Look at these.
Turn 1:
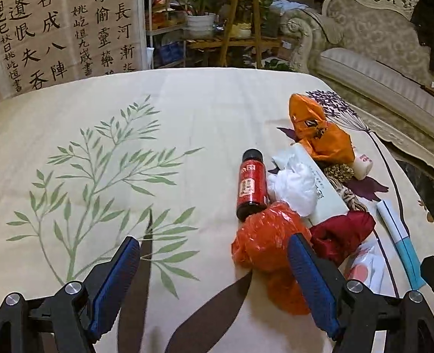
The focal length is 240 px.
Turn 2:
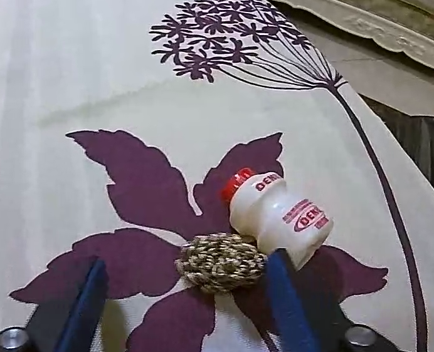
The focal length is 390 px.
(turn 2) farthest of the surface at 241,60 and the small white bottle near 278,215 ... the surface at 241,60
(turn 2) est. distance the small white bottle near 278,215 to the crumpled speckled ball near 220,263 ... 0.026 m
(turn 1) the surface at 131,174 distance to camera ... 0.210 m
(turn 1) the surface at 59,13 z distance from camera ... 0.533 m
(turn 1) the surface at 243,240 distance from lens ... 0.132 m
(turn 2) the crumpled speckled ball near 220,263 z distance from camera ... 0.129 m
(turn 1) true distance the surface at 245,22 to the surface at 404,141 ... 1.257 m
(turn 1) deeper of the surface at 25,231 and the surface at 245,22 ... the surface at 245,22
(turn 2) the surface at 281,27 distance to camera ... 0.246 m
